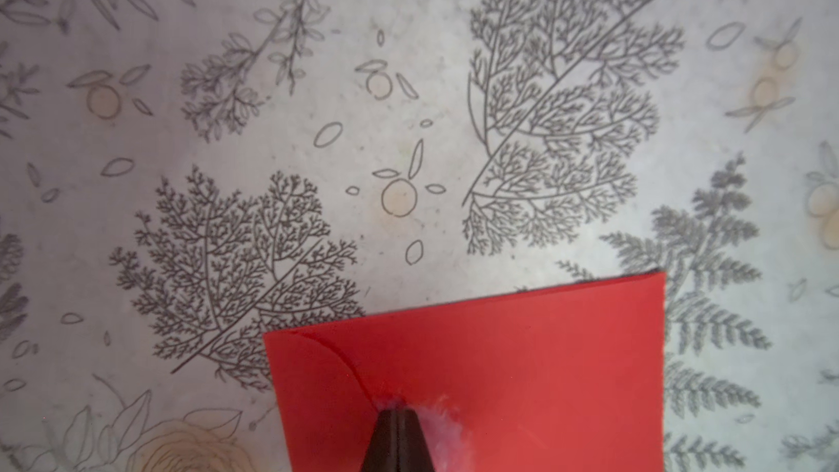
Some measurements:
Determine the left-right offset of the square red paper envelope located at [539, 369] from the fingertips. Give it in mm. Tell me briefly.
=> Roughly 36 mm right for the square red paper envelope.
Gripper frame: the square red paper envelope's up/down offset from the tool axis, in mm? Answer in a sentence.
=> Offset is 13 mm up.
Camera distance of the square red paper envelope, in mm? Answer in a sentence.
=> The depth is 94 mm.
